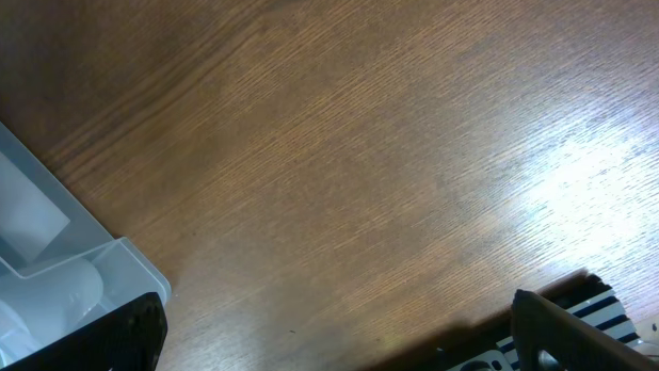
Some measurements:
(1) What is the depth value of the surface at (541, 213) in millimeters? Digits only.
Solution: 284
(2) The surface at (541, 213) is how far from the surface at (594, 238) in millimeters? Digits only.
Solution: 51
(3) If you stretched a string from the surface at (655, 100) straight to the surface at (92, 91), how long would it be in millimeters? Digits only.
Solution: 445
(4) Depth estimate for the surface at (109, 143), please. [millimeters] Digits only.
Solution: 302
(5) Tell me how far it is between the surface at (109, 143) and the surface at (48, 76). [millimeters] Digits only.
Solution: 73
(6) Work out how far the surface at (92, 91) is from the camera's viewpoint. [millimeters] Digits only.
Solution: 291
